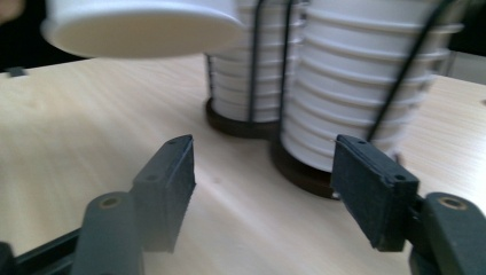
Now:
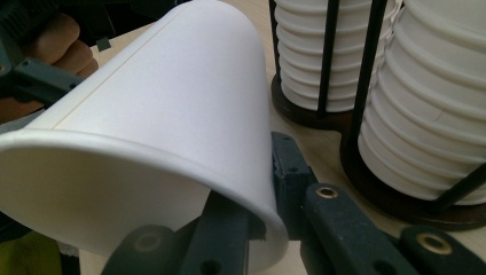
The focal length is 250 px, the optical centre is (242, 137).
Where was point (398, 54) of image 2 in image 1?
[306, 49]
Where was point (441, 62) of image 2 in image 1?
[335, 43]
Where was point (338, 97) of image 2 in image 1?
[264, 107]
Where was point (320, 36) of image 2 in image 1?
[247, 49]
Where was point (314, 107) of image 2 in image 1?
[243, 118]
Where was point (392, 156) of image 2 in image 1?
[312, 136]
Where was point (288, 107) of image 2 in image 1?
[220, 120]
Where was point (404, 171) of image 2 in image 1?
[322, 148]
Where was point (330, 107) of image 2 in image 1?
[257, 117]
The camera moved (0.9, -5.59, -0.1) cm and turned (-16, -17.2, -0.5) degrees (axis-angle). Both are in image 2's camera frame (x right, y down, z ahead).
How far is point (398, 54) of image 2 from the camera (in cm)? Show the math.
Same point in image 1: (306, 49)
Lens distortion: small
Without the rotation = (306, 49) rotated by (16, 17.2, 0.5) degrees = (418, -63)
Shift in y = -63 - 54 = -117 px
Pixels from centre = -63 - 137 = -200 px
Depth = (focal length · move down - pixels from centre · move ahead) / shift = (250 · (-5.59) - (-200) · (-0.1)) / (-117) = (-1397.5 - 20) / (-117) = -1417.5 / (-117) = 12.1 cm
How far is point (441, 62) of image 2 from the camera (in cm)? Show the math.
Same point in image 1: (335, 43)
Lens distortion: small
Without the rotation = (335, 43) rotated by (16, 17.2, 0.5) degrees = (467, -80)
Shift in y = -80 - 62 = -142 px
Pixels from centre = -80 - 137 = -217 px
Depth = (focal length · move down - pixels from centre · move ahead) / shift = (250 · (-5.59) - (-217) · (-0.1)) / (-142) = (-1397.5 - 21.7) / (-142) = -1419.2 / (-142) = 10.0 cm
